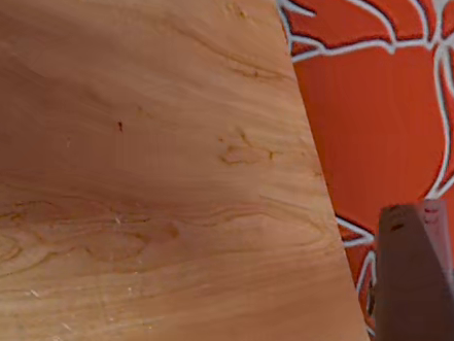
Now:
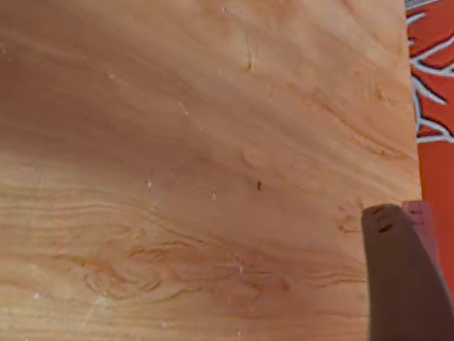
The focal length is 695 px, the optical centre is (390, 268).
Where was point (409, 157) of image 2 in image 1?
[285, 76]
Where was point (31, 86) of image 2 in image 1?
out of view
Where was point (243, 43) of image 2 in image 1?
out of view
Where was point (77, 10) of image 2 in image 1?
out of view
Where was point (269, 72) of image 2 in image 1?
out of view
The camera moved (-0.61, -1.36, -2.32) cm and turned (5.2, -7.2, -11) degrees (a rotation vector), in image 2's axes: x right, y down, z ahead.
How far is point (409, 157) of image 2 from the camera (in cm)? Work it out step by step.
In image 1: (285, 76)
Lens distortion: small, but non-square pixels can throw off triangulation
Depth ≈ 69.4 cm
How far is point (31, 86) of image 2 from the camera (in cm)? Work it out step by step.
In image 1: out of view, so can't triangulate
Depth ≈ 29.8 cm
